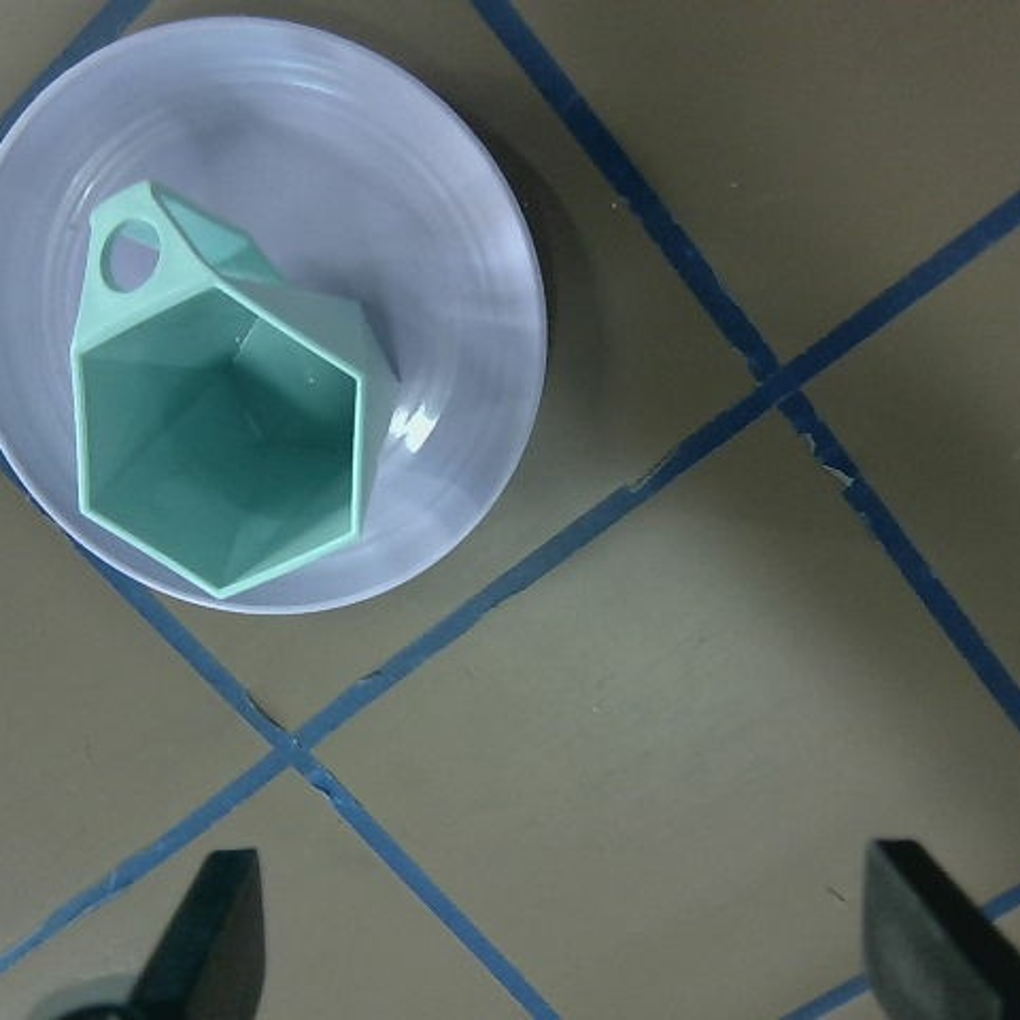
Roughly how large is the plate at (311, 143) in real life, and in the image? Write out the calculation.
Actual size ≈ 20.0 cm
Opposite edges: (117, 42), (390, 587)
Size in the image = √((390 − 117)² + (587 − 42)²) = 610 px
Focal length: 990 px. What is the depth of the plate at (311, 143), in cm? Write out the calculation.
Depth = focal length × actual size ÷ size in the image = 990 × 20.0 ÷ 610 = 32.5 cm
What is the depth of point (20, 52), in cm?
33.4
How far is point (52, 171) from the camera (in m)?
0.33
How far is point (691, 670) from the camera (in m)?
0.39
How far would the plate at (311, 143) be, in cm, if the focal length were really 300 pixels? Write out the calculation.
Depth = focal length × actual size ÷ size in the image = 300 × 20.0 ÷ 610 = 9.8 cm
